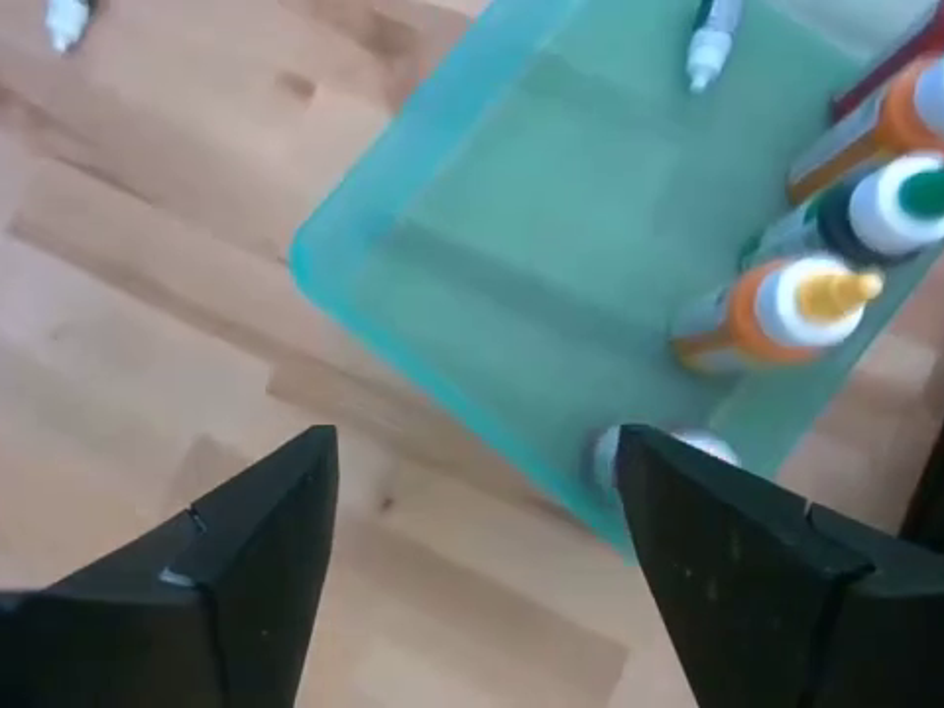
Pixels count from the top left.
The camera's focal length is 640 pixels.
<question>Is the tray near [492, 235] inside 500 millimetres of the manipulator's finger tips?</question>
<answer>Yes.</answer>
